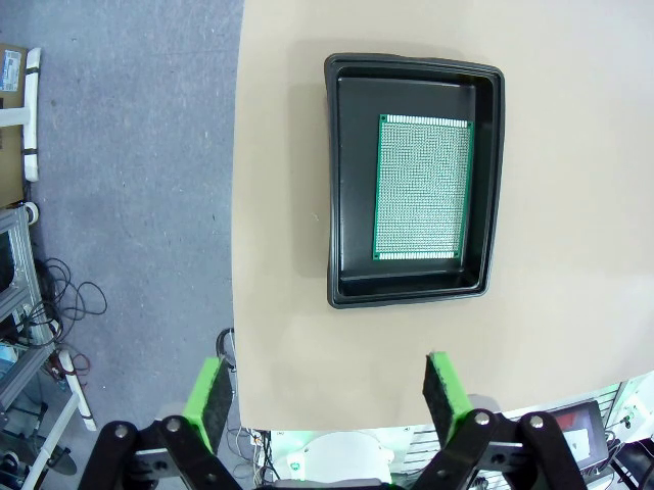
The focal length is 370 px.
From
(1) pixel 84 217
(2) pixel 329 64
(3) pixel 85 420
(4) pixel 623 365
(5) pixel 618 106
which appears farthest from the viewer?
(3) pixel 85 420

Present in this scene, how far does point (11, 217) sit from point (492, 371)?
1.371 meters

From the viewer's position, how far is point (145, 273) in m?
1.215

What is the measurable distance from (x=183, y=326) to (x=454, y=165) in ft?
4.149

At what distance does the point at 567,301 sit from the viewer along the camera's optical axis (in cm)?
35.2

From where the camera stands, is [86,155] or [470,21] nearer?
[470,21]

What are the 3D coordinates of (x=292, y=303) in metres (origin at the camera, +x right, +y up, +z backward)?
(-0.030, -0.047, -0.317)

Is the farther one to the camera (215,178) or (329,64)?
(215,178)

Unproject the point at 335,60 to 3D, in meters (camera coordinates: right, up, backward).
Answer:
(0.006, 0.126, -0.223)

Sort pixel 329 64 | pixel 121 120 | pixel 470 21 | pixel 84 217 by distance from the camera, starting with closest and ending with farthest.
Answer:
pixel 329 64
pixel 470 21
pixel 121 120
pixel 84 217

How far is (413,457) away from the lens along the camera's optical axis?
0.600m

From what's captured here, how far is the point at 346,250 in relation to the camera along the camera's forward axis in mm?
303

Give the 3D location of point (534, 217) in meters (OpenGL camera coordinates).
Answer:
(0.198, 0.030, -0.312)

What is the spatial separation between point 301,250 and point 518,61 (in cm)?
25.3

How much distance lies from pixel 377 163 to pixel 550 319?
0.268 meters

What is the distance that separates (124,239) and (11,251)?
45.1 centimetres

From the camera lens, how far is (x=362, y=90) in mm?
259

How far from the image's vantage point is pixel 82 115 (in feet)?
3.247

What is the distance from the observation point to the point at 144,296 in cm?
124.6

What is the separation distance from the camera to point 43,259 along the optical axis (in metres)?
1.151

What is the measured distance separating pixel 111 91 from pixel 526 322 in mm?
1261

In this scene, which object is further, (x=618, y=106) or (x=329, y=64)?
(x=618, y=106)

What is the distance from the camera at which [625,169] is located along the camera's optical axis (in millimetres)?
304
